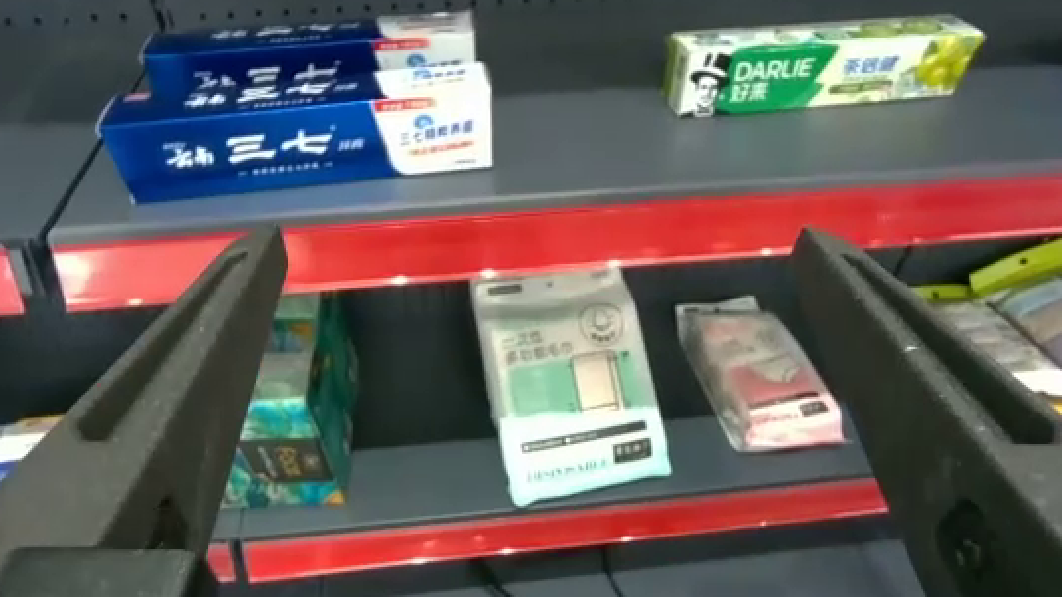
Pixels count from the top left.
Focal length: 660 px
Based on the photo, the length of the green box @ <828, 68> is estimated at 227 millimetres.
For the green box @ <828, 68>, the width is 61 millimetres.
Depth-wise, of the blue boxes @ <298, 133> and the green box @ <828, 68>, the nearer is the blue boxes.
